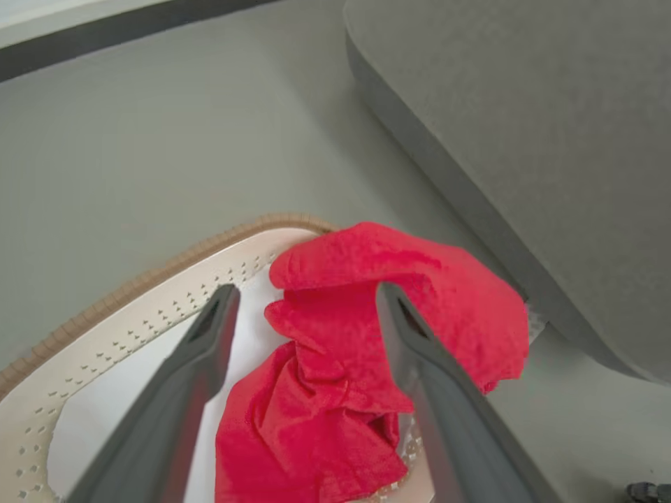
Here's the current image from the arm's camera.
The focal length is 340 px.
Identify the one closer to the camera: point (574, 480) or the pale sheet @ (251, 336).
the pale sheet @ (251, 336)
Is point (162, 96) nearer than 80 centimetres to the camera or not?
yes
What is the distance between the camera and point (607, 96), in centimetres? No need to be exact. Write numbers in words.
twenty-six centimetres
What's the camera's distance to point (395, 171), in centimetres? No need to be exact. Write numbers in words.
fifty centimetres
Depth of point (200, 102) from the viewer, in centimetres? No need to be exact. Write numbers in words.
forty-six centimetres
